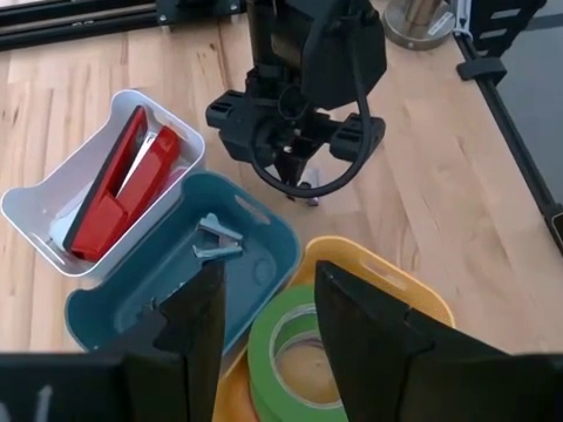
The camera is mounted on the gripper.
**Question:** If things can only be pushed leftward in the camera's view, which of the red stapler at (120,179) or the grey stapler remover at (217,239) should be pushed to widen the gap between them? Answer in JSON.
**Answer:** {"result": "the red stapler"}

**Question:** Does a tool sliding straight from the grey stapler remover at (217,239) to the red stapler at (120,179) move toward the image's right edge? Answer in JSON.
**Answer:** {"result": "no"}

